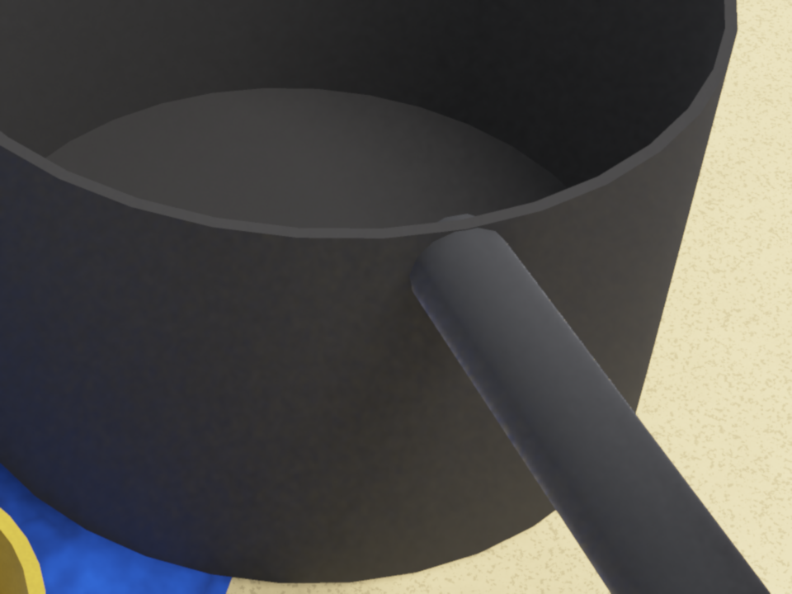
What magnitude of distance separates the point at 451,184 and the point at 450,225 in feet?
0.60

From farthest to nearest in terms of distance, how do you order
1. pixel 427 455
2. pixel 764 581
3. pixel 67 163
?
pixel 67 163 → pixel 764 581 → pixel 427 455

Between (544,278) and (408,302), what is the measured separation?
0.03 m

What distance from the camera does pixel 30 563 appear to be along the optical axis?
1.210 feet

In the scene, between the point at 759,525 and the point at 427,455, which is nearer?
the point at 427,455

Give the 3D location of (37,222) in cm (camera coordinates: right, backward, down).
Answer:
(-7.6, -42.7, -1.6)

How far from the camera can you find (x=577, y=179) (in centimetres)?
59.0

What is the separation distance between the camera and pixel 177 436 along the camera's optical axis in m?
0.45

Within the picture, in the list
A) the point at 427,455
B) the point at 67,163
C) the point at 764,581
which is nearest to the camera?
the point at 427,455

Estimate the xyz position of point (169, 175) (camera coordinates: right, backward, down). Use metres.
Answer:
(-0.066, -0.587, -0.036)

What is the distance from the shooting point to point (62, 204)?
417 millimetres

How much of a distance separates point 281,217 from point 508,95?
0.260 ft

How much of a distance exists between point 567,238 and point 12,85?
7.86 inches

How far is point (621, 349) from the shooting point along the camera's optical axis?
48.2cm

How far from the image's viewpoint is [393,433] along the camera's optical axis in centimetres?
45.1

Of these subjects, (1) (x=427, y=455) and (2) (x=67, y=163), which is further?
(2) (x=67, y=163)

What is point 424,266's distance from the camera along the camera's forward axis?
40.9cm

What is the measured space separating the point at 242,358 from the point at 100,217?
4.4cm

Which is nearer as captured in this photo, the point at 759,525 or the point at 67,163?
the point at 759,525

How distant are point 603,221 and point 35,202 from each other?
0.12 metres

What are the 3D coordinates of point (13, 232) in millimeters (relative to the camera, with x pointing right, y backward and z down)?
(-83, -435, -14)

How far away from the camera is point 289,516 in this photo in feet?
1.53

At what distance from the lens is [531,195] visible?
0.59 metres
